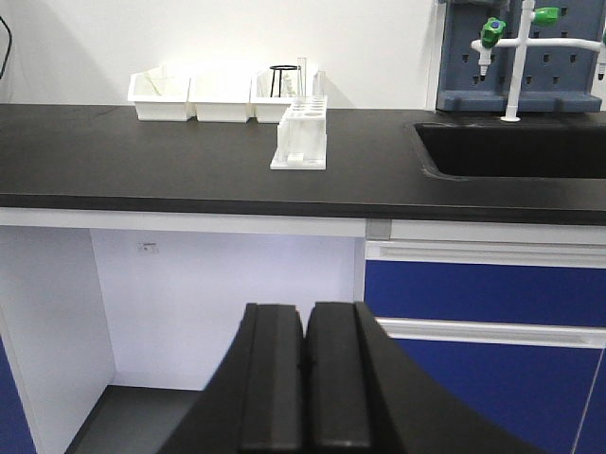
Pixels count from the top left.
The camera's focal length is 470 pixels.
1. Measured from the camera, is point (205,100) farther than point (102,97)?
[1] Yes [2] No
[2] No
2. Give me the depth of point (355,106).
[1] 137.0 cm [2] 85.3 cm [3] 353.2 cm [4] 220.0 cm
[1] 137.0 cm
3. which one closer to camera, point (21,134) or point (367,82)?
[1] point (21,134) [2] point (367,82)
[1] point (21,134)
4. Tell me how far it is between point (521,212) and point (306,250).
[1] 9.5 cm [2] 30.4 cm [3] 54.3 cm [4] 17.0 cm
[3] 54.3 cm
